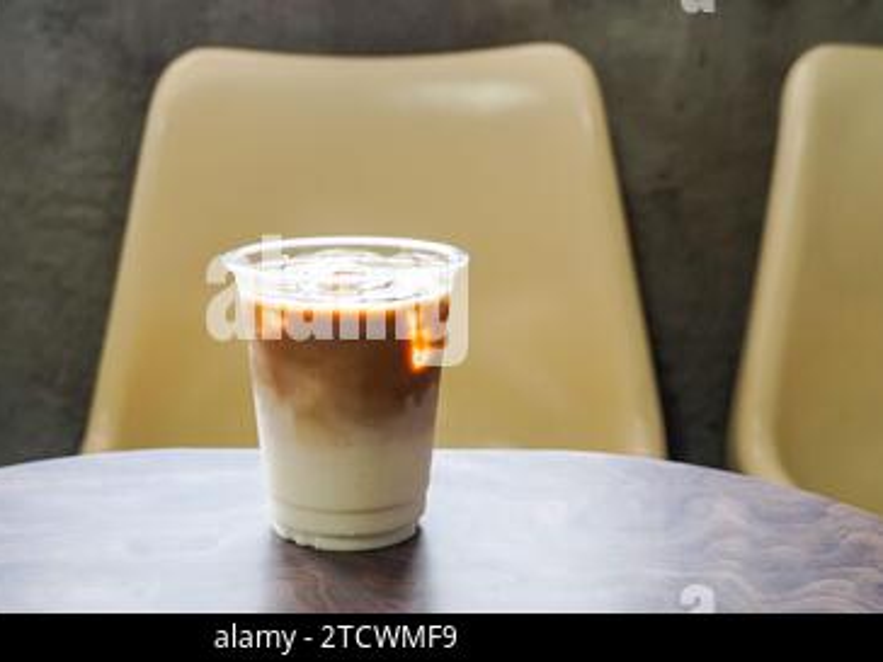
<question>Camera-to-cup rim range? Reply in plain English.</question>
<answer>Looks like 0.846m.</answer>
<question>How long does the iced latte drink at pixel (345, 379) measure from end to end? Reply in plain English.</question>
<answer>It's about 0.127m long.</answer>
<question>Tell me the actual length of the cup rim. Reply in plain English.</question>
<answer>Looks like 0.101m.</answer>
